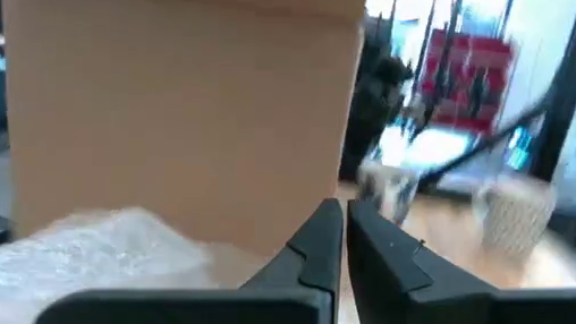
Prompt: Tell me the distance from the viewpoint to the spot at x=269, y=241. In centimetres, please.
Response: 35.5 cm, roughly.

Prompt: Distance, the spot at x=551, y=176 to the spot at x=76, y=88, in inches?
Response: Just about 30.5 in.

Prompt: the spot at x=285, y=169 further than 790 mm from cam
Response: No

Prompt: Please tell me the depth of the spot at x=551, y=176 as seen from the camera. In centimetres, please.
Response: 66.8 cm.

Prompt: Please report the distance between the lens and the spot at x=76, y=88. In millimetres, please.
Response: Maybe 316 mm.

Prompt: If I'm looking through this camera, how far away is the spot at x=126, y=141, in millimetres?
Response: It's 330 mm away.

